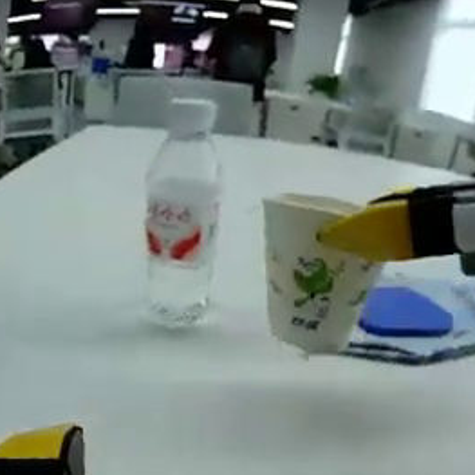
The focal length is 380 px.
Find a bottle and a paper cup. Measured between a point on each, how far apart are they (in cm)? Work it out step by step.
Bottle: pixel (185, 183), depth ≈ 25.0 cm
Paper cup: pixel (316, 282), depth ≈ 20.3 cm
Gap across the image ≈ 10.7 cm
Depth gap = 25.0 − 20.3 = 4.7 cm
Straight-line distance = √(gap across the image² + depth gap²) = √(10.7² + 4.7²) = 11.7 cm
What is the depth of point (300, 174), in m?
0.80
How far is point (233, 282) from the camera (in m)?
0.38
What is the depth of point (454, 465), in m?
0.22
